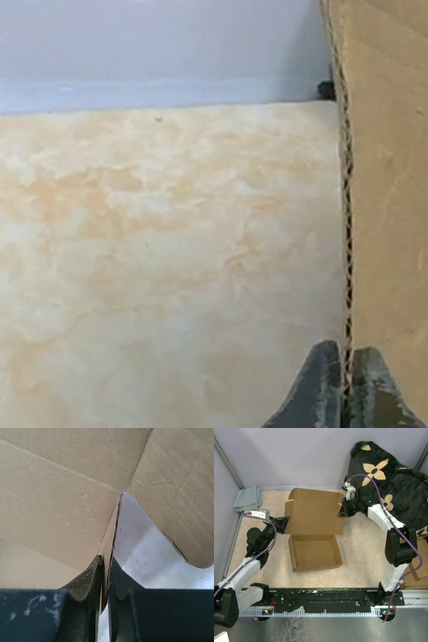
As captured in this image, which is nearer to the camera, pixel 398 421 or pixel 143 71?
pixel 398 421

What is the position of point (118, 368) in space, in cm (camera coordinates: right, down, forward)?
(-5.1, 8.6, 42.2)

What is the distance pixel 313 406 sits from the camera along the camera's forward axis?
0.109 meters

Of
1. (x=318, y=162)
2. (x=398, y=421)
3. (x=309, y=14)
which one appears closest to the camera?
(x=398, y=421)

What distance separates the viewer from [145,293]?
466 millimetres

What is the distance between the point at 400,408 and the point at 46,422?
12.36 inches

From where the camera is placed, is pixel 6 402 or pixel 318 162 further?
pixel 318 162

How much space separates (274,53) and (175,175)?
17.5 cm

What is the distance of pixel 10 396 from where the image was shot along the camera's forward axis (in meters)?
0.398

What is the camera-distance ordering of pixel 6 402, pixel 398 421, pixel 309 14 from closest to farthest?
1. pixel 398 421
2. pixel 6 402
3. pixel 309 14

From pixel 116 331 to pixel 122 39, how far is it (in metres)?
0.261

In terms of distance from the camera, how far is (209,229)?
1.706 ft

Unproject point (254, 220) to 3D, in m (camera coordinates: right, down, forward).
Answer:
(0.030, 0.004, 0.537)

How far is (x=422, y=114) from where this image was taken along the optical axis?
0.205 meters

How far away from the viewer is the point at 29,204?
0.507 m

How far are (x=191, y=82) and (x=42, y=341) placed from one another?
0.292 metres

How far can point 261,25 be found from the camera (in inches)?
25.20

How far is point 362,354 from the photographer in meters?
0.138

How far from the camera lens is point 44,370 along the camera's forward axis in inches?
16.27

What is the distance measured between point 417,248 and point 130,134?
40.5 centimetres

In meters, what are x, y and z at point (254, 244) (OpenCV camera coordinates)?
(0.028, 0.021, 0.516)

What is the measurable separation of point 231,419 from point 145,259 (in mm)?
127
